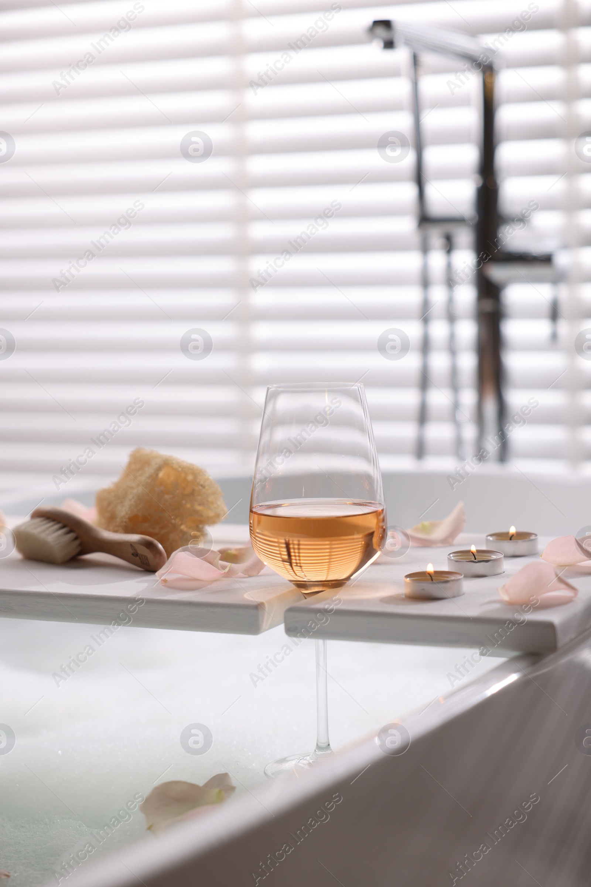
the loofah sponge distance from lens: 98.8 cm
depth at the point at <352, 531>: 82.0 cm
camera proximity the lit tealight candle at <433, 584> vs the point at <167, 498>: the lit tealight candle at <433, 584>
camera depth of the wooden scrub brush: 97.2 cm
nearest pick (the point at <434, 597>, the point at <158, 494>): the point at <434, 597>
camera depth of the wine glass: 83.0 cm
